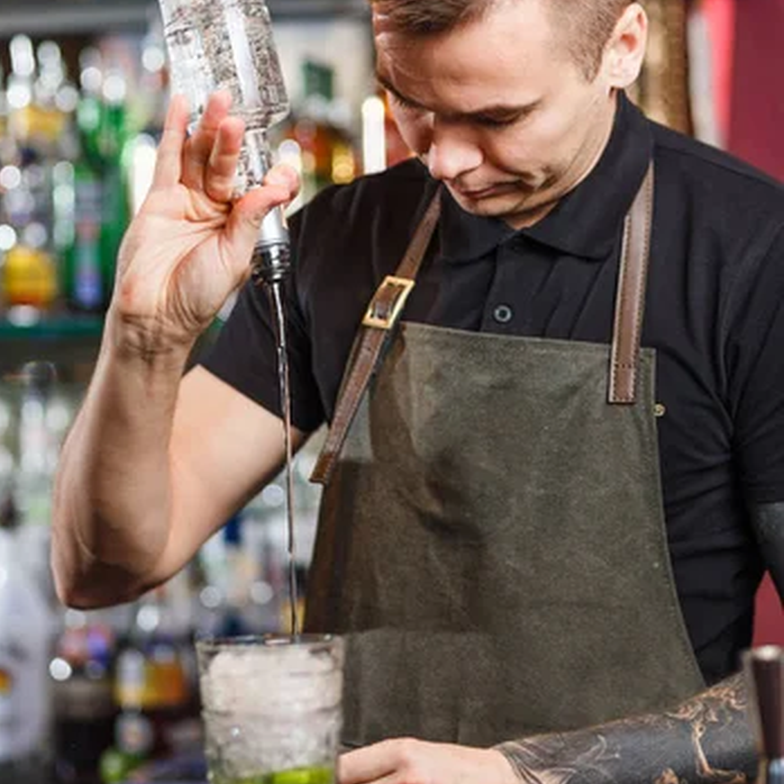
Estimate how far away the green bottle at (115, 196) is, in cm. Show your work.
Edge pixels: (110, 71), (110, 292)
Actual size ~ 36.6 cm
Size in pixels = 292 - 71 = 221 px
Focal length ~ 2090 px
Depth = focal length * actual size / size in pixels = 2090 * 36.6 / 221 = 346.1 cm
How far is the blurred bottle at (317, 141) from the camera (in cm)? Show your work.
Edge pixels: (309, 57), (326, 185)
Actual size ~ 20.8 cm
Size in pixels = sqrt((326 - 309)**2 + (185 - 57)**2) = 129 px
Depth = focal length * actual size / size in pixels = 2090 * 20.8 / 129 = 337.0 cm
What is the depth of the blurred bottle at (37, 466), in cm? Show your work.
Edge pixels: (47, 362), (45, 597)
Actual size ~ 39.2 cm
Size in pixels = sqrt((47 - 45)**2 + (597 - 362)**2) = 235 px
Depth = focal length * actual size / size in pixels = 2090 * 39.2 / 235 = 348.6 cm
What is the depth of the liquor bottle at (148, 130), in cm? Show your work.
Edge pixels: (160, 25), (128, 207)
Actual size ~ 30.8 cm
Size in pixels = sqrt((160 - 128)**2 + (207 - 25)**2) = 185 px
Depth = focal length * actual size / size in pixels = 2090 * 30.8 / 185 = 348.0 cm
